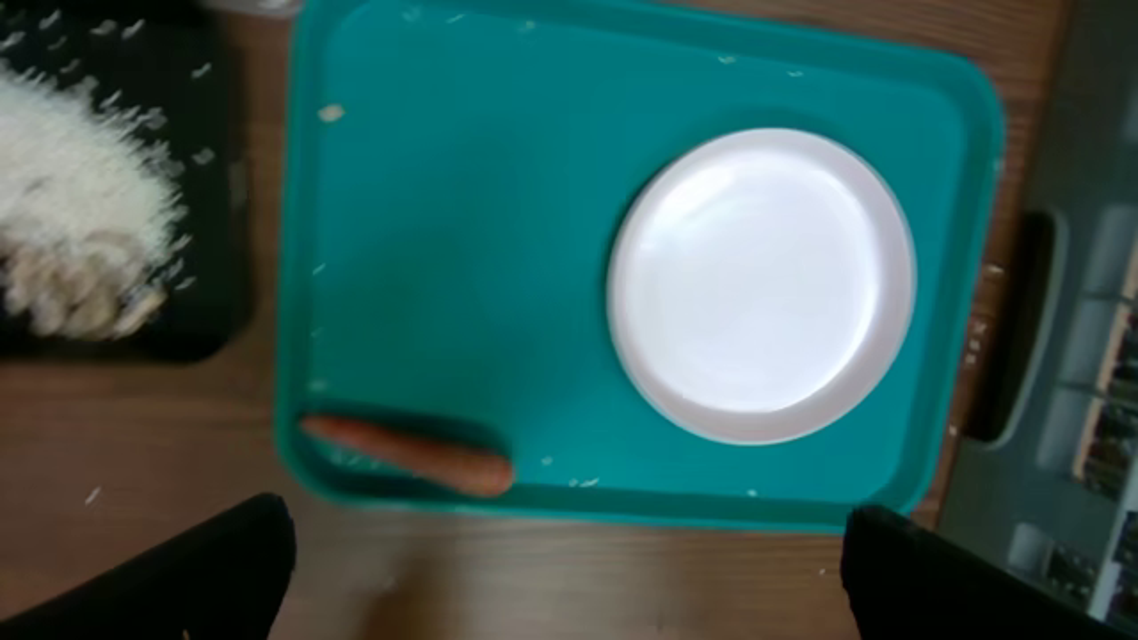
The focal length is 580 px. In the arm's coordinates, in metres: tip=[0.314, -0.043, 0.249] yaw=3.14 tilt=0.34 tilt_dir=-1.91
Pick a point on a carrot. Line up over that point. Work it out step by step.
Carrot: pixel (459, 468)
Spot straight below the gripper: (519, 320)
Gap right in the image ≈ -0.036 m
Gap up in the image ≈ -0.082 m
Image right, in the arm's axes = (cos(yaw), sin(yaw)) = (cos(3.14), sin(3.14)) = (-1.000, 0.002)
Image up, in the arm's axes = (-sin(yaw), cos(yaw)) = (-0.002, -1.000)
Move = gap right × image right + gap up × image up = -0.036 × (-1.000, 0.002) + (-0.082) × (-0.002, -1.000) = (0.036, 0.082) m
Goal = tip + move = (0.314, -0.043) + (0.036, 0.082) = (0.350, 0.039) m
Distance to move = √(0.036² + 0.082²) = 0.090 m
Lined up before the move (within 0.02 m)? 0.090 ≥ 0.02, so no
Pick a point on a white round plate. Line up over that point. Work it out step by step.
White round plate: pixel (765, 265)
Spot straight below the gripper: (519, 320)
Gap right in the image ≈ 0.150 m
Gap up in the image ≈ 0.034 m
Image right, in the arm's axes = (cos(yaw), sin(yaw)) = (cos(3.14), sin(3.14)) = (-1.000, 0.002)
Image up, in the arm's axes = (-sin(yaw), cos(yaw)) = (-0.002, -1.000)
Move = gap right × image right + gap up × image up = 0.150 × (-1.000, 0.002) + 0.034 × (-0.002, -1.000) = (-0.150, -0.034) m
Goal = tip + move = (0.314, -0.043) + (-0.150, -0.034) = (0.164, -0.077) m
Distance to move = √((-0.150)² + (-0.034)²) = 0.154 m
Lined up before the move (within 0.02 m)? 0.154 ≥ 0.02, so no
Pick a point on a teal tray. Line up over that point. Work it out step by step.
Teal tray: pixel (523, 104)
Spot straight below the gripper: (519, 320)
Gap right in the image ≈ 0.002 m
Gap up in the image ≈ 0.125 m
Image right, in the arm's axes = (cos(yaw), sin(yaw)) = (cos(3.14), sin(3.14)) = (-1.000, 0.002)
Image up, in the arm's axes = (-sin(yaw), cos(yaw)) = (-0.002, -1.000)
Move = gap right × image right + gap up × image up = 0.002 × (-1.000, 0.002) + 0.125 × (-0.002, -1.000) = (-0.002, -0.125) m
Goal = tip + move = (0.314, -0.043) + (-0.002, -0.125) = (0.312, -0.168) m
Distance to move = √((-0.002)² + (-0.125)²) = 0.125 m
Lined up before the move (within 0.02 m)? 0.125 ≥ 0.02, so no
